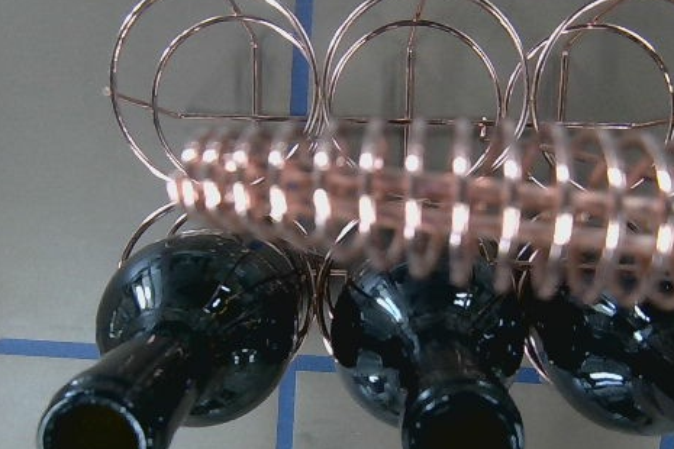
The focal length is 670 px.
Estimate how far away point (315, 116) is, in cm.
37.0
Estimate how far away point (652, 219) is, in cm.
6.4
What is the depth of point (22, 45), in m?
0.38
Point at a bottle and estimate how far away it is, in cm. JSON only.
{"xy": [203, 310], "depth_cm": 21.4}
